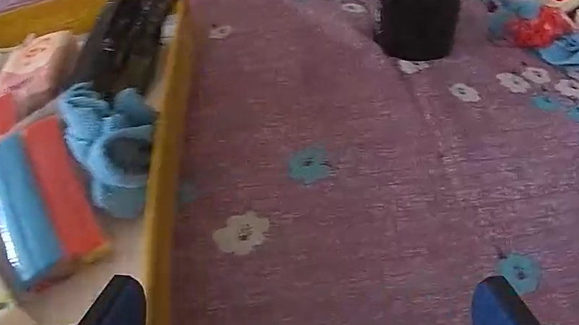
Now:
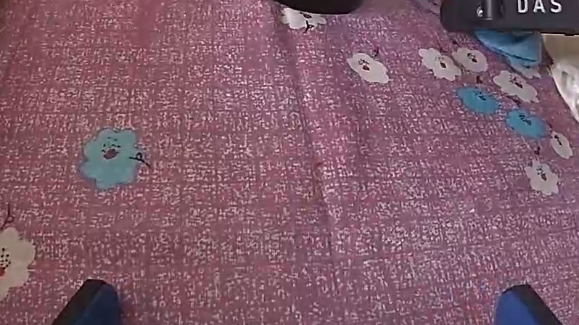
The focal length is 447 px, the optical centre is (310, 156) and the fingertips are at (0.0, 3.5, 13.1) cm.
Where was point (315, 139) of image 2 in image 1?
[437, 141]
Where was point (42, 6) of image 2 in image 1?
[226, 76]
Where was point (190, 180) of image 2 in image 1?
[363, 172]
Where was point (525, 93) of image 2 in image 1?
out of view
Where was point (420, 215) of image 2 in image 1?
[511, 179]
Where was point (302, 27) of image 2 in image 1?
[414, 71]
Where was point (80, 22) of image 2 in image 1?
[257, 84]
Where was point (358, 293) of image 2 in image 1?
[478, 226]
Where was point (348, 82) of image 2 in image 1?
[452, 103]
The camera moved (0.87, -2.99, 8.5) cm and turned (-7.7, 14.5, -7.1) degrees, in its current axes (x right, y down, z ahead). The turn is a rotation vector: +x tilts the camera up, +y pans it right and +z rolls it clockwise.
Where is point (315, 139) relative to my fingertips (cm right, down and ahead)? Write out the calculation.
Match in image 1: (437, 141)
Lens distortion: small
Corrected for the turn = (437, 141) rotated by (7.7, -14.5, 7.1) degrees = (326, 90)
Shift in y = 90 - 139 = -49 px
Pixels from centre = 90 - 156 = -66 px
Depth = (focal length × move down - pixels from centre × move ahead) / shift = (447 × (-2.99) - (-66) × 8.5) / (-49) = (-1336.53 - (-561)) / (-49) = -775.53 / (-49) = 15.8 cm
Right of the camera = (x - centre x) × depth / focal length = (315 - 310) × 15.8 / 447 = 0.2 cm
Down from the camera = (y - centre y) × depth / focal length = (139 - 156) × 15.8 / 447 = -0.6 cm
Offset = (right, down, depth) - fingertips = (0.2, -0.6, 15.8) - (0.0, 3.5, 13.1) = (0.2, -4.1, 2.7) cm
Between the fingers? no
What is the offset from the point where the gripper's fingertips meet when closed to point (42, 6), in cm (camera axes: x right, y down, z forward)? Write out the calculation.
Match in image 1: (226, 76)
Lens distortion: too large to triangulate
Depth ≈ 16.8 cm
Right of the camera ≈ -12.1 cm
Down from the camera ≈ -6.8 cm
Offset = (right, down, depth) - fingertips = (-12.1, -6.8, 16.8) - (0.0, 3.5, 13.1) = (-12.1, -10.3, 3.7) cm
Between the fingers? no
